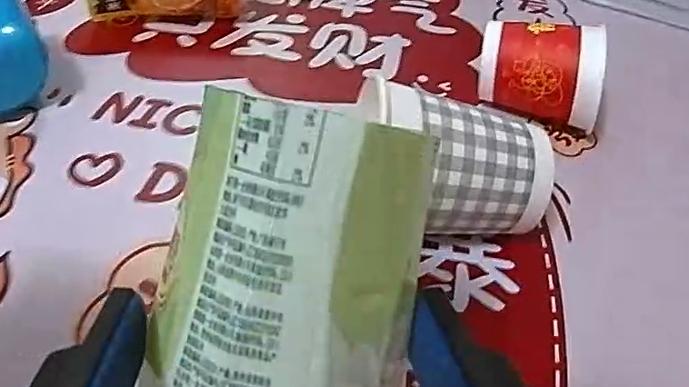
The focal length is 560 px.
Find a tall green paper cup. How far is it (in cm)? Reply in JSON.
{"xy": [289, 329], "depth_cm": 9.6}
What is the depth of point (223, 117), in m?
0.10
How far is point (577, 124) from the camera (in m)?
0.31
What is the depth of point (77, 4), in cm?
46.7
